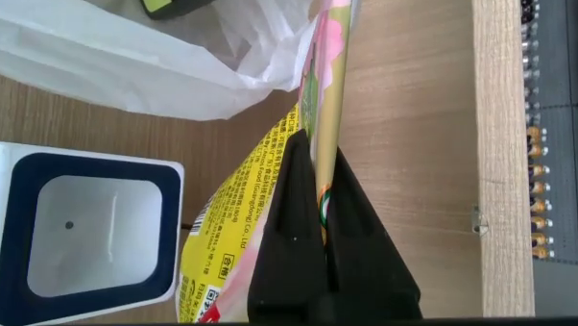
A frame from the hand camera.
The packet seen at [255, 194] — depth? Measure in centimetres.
11.4 centimetres
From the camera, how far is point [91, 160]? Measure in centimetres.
16.7 centimetres
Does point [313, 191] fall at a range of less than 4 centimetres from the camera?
No
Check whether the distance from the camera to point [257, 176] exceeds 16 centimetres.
No
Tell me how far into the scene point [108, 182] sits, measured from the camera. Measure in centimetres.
17.8 centimetres
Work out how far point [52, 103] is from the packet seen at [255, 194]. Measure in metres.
0.182 metres
